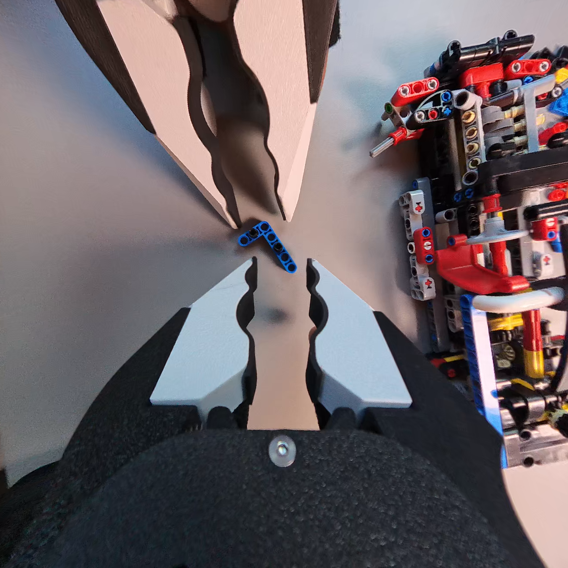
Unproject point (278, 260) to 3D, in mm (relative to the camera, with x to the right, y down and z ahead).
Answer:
(-4, -16, 165)

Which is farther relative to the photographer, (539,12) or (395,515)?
(539,12)

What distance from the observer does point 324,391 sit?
0.072 metres

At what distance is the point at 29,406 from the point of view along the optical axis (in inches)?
6.51

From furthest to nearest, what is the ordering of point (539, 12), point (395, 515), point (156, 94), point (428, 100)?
1. point (539, 12)
2. point (428, 100)
3. point (156, 94)
4. point (395, 515)

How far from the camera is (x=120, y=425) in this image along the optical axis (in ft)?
0.188

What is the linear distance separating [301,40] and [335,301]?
99 millimetres

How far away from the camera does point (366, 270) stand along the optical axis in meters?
0.169

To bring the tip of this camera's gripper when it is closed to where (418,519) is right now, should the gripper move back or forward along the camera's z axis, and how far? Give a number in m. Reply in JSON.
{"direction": "back", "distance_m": 0.112}

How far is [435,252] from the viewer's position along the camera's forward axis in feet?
0.487

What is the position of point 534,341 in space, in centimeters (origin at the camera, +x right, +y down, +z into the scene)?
(13.9, 3.2, 13.3)

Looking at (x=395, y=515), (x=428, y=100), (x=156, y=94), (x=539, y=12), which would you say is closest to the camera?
(x=395, y=515)

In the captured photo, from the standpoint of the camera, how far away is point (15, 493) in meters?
0.157

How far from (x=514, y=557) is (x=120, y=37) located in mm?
174

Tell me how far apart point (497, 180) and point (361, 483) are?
14.5 centimetres

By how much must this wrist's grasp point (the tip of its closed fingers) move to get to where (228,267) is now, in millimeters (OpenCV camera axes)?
(-38, 3, 11)

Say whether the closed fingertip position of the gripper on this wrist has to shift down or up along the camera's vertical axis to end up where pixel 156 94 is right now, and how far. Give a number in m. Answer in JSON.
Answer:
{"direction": "up", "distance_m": 0.064}

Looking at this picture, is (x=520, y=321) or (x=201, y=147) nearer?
(x=201, y=147)

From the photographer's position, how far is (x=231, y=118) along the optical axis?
155 millimetres

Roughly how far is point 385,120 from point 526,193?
0.294ft

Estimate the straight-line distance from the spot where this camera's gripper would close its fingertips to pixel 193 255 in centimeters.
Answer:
6.3

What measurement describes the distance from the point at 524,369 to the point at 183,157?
0.228 meters

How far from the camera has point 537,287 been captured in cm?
12.0

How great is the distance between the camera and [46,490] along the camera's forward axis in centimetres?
15.4

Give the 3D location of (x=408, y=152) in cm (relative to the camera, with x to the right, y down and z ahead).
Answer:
(8.4, -9.0, 16.2)

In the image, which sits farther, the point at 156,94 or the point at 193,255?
the point at 193,255

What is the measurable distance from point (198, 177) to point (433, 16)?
187mm
